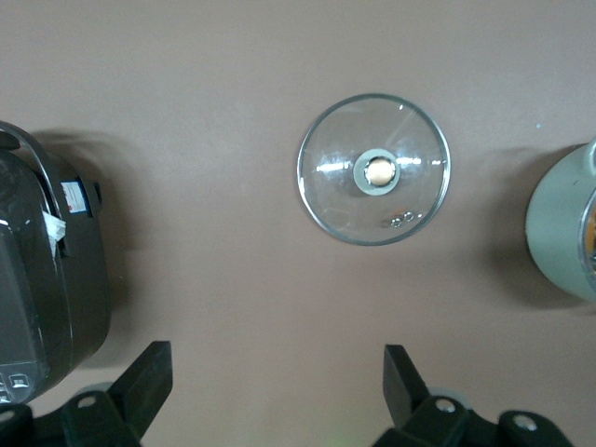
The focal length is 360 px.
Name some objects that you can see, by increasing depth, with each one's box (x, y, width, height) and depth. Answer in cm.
- black rice cooker: [0, 121, 111, 284], 45.9 cm
- light green pot: [526, 140, 70, 161], 48.4 cm
- glass pot lid: [298, 94, 152, 152], 53.4 cm

